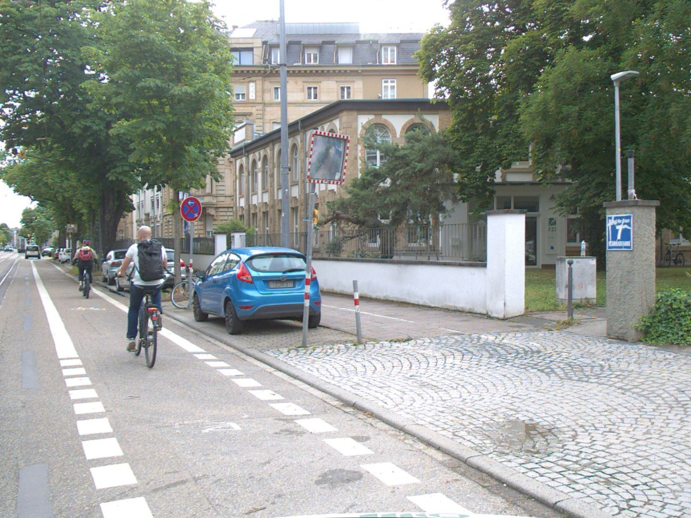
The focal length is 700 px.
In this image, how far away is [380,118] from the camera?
33815 mm

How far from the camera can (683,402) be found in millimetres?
6638

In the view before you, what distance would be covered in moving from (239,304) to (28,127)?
32689 millimetres

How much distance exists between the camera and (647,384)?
24.0 ft

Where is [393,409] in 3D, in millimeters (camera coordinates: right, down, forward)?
(455, 1371, 6660)

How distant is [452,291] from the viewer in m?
14.3

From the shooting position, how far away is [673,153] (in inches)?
686

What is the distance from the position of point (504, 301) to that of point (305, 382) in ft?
18.6

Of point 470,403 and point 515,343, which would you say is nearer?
point 470,403

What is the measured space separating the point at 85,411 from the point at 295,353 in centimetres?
389

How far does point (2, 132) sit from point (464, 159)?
25.4 m

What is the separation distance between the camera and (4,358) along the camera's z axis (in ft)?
30.7

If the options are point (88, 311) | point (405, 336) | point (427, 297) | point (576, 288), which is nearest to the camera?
point (405, 336)

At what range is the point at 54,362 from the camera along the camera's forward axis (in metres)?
9.20

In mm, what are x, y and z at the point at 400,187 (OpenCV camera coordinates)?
(2155, -2655, 27228)

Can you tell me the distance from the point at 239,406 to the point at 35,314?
10.7m

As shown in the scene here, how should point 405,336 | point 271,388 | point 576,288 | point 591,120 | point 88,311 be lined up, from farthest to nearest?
point 591,120
point 88,311
point 576,288
point 405,336
point 271,388

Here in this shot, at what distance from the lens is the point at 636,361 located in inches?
331

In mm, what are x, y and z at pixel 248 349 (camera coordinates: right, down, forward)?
(-1467, 1298, 10641)

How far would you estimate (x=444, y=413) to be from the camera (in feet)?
21.4

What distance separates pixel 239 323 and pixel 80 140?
26.5 m

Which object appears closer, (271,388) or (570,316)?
(271,388)

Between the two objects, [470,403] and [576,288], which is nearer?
[470,403]
